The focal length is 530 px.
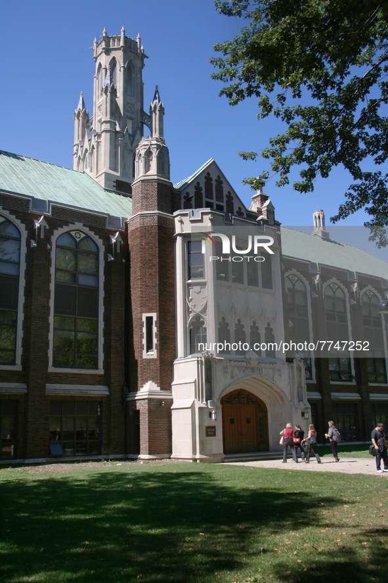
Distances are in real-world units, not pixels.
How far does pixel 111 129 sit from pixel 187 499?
33.9 metres

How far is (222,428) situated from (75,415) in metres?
6.40

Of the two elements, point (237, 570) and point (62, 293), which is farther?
point (62, 293)

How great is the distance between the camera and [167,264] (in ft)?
79.4

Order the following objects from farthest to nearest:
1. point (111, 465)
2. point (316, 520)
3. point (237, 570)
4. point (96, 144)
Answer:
point (96, 144)
point (111, 465)
point (316, 520)
point (237, 570)

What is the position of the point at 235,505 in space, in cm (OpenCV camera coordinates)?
(78, 404, 995)

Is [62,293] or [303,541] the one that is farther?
[62,293]

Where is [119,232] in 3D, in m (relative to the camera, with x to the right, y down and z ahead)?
(-3.52, -2.78, 24.78)

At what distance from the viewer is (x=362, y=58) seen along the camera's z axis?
40.9 feet

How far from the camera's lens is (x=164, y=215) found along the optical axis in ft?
80.7

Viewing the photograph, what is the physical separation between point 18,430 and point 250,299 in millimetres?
11727

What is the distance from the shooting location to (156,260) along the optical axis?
23766 millimetres

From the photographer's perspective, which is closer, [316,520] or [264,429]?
[316,520]

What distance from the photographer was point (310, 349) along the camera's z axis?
31.9 meters

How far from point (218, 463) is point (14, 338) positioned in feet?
30.8

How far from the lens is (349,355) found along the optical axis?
34.0 m

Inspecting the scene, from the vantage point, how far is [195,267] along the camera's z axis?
24.2 metres

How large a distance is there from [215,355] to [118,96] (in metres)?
27.9

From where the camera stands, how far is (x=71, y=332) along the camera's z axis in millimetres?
22688

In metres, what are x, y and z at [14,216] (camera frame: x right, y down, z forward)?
(-7.49, -3.12, 21.95)

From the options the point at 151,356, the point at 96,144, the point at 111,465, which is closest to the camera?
the point at 111,465

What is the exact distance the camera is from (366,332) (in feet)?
116

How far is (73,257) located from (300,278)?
49.7 ft
